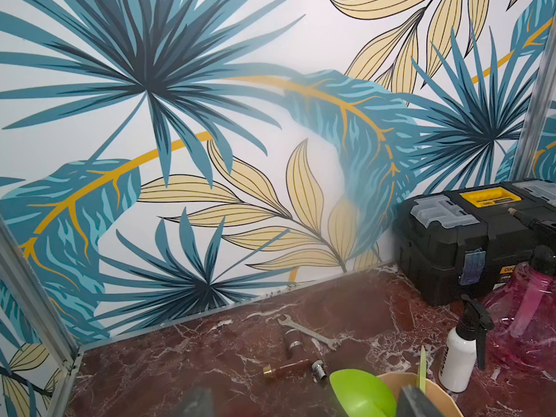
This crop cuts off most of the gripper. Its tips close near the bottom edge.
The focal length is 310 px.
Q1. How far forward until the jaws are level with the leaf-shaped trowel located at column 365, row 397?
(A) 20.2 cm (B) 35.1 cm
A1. (A)

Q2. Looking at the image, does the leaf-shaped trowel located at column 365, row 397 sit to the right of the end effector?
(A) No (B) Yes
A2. (B)

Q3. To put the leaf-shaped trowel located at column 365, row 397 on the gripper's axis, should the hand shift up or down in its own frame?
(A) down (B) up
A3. (A)

